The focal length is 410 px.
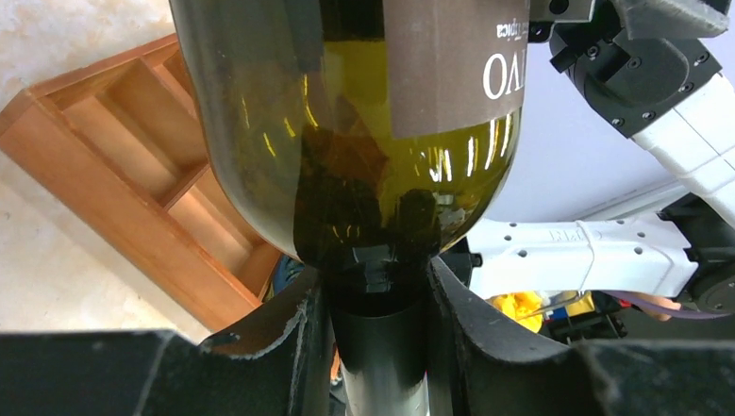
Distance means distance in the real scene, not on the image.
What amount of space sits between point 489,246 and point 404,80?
1.003ft

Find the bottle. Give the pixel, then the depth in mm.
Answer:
(349, 124), 73 mm

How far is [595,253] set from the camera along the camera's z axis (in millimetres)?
346

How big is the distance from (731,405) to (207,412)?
0.04m

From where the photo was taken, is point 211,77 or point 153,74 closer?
point 211,77

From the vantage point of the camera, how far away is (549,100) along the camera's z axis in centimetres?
60.4

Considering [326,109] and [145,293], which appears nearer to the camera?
[326,109]

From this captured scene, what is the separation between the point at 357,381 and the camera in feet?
0.39

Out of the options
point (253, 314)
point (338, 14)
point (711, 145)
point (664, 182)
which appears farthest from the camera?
point (664, 182)

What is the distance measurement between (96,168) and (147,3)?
9.41 inches

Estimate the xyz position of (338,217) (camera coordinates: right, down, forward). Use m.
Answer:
(-0.006, 0.002, 0.084)

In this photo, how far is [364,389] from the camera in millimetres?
119

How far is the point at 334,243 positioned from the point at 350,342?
36mm

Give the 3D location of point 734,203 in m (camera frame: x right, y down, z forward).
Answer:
(0.271, -0.003, 0.290)

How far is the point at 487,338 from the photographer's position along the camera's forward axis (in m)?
0.07

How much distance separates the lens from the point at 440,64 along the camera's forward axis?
0.07 meters

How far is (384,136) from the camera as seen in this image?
0.245 feet

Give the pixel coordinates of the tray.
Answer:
[141, 170]

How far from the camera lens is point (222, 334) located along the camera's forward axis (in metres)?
0.08
